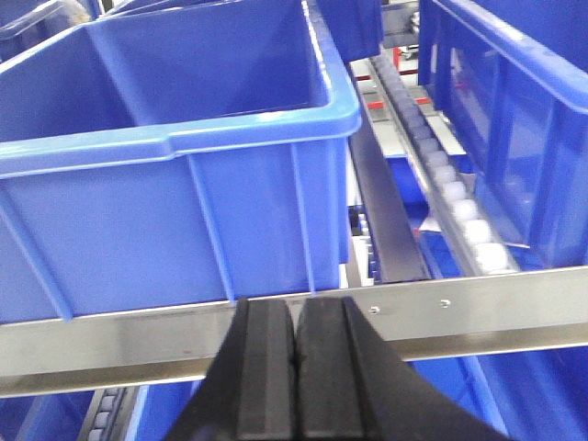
**What's the depth of the spot at (438, 404) in this frame?
A. 6.1 inches
B. 2.8 inches
C. 4.1 inches**
B

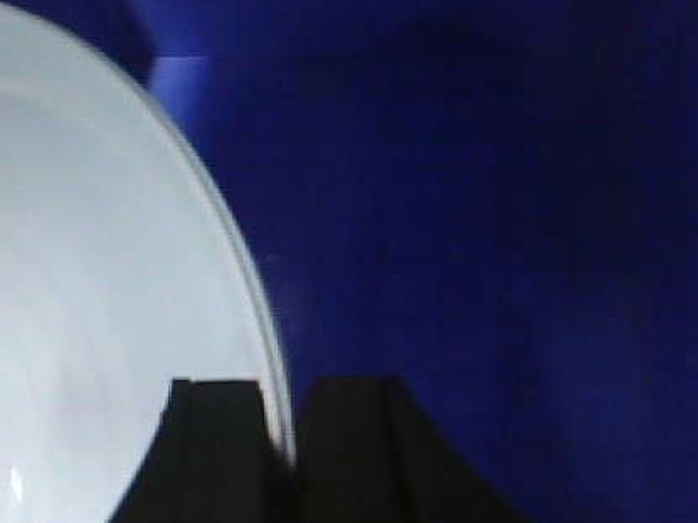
**What's the depth of the spot at (586, 446) in this frame?
A. 32.4 inches
B. 15.0 inches**
B

